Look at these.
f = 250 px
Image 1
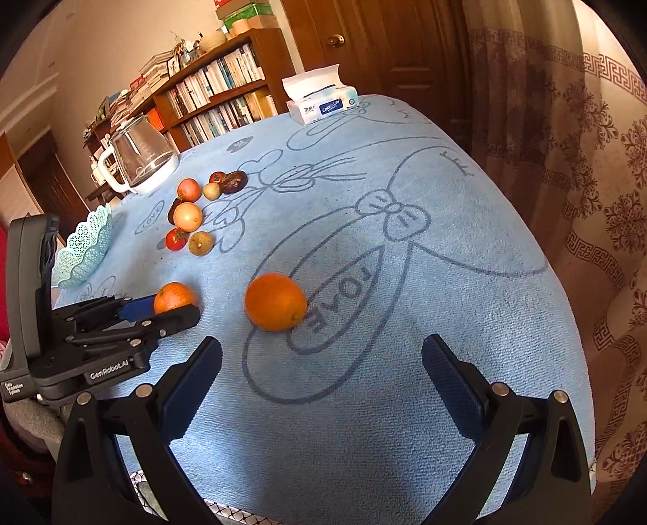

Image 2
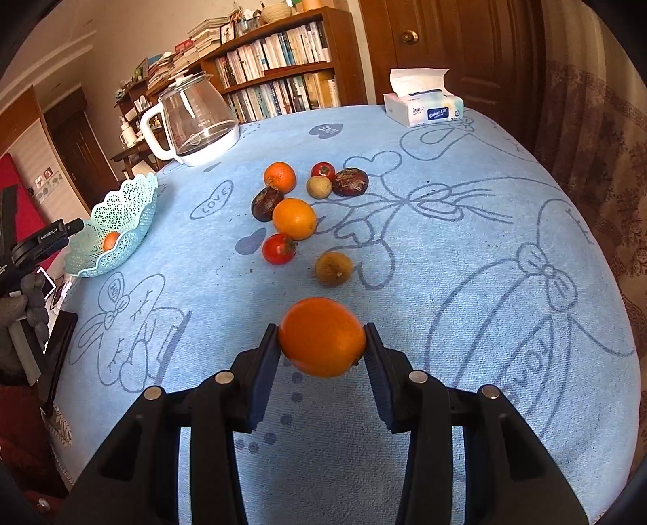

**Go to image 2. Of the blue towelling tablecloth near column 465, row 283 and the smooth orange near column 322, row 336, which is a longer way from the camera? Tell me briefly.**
The blue towelling tablecloth, by depth.

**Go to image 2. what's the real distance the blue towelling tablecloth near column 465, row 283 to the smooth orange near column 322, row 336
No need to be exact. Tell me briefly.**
Best guess: 5 inches.

